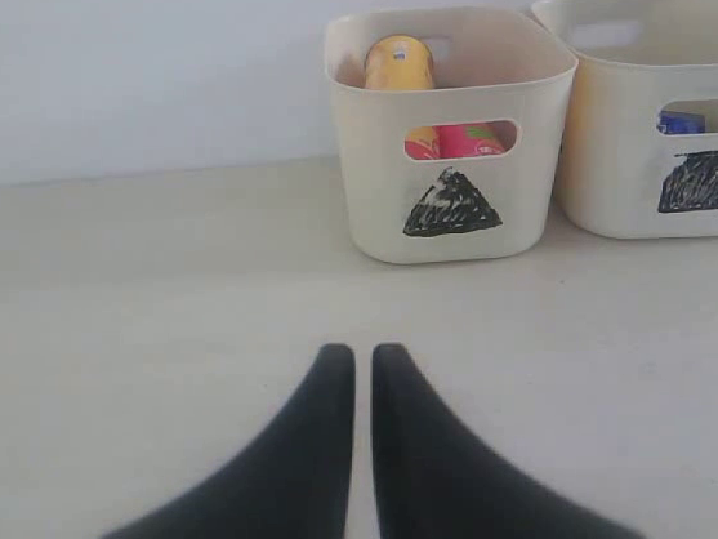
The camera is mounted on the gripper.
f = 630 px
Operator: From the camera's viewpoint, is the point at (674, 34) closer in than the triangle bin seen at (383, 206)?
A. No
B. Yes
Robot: A.
